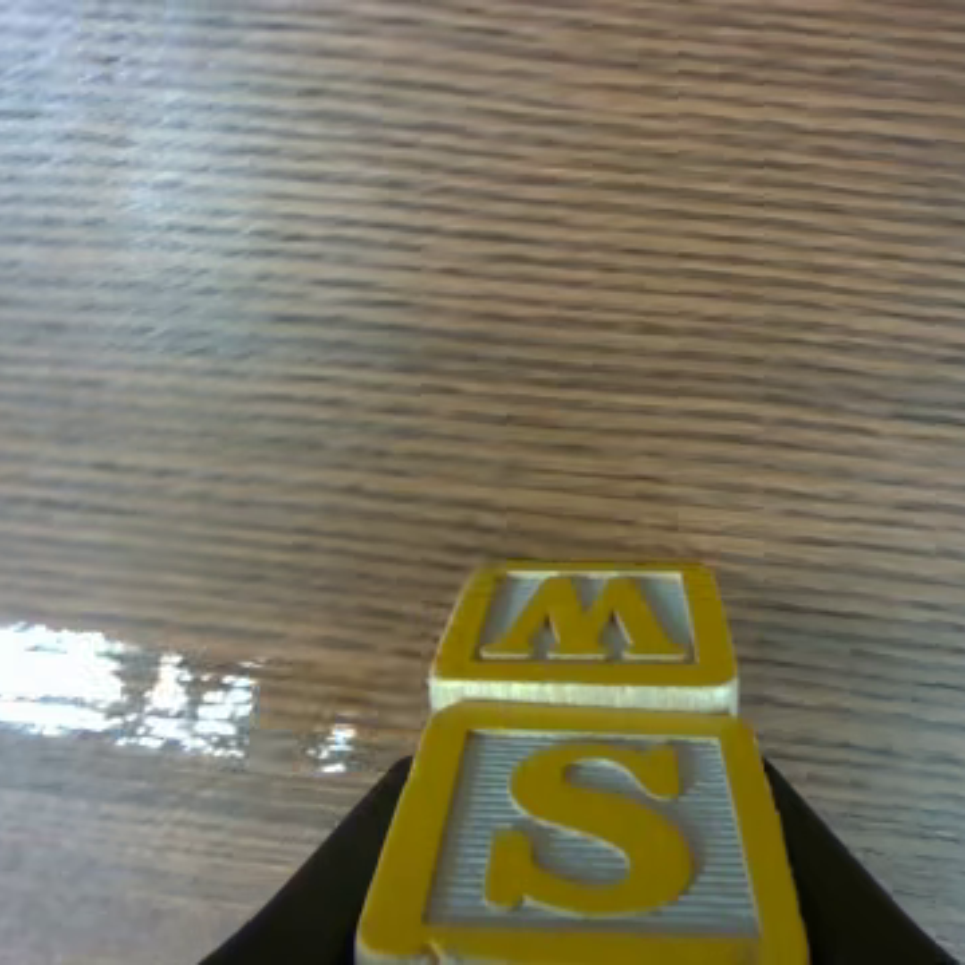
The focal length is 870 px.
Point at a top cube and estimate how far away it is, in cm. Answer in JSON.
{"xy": [596, 633], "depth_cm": 9.3}
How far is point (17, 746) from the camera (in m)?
0.125
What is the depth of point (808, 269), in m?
0.099
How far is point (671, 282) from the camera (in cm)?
10.0
